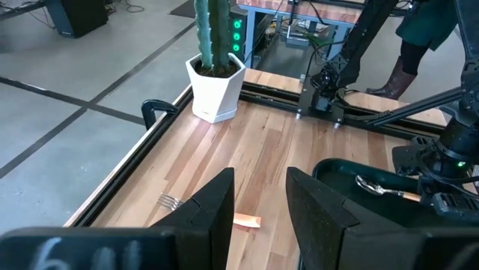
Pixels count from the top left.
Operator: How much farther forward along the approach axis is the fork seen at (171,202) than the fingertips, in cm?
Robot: I'd say 31.0 centimetres.
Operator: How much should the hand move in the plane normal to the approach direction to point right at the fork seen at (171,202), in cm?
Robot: The gripper should go 15.1 centimetres left and 23.0 centimetres down.
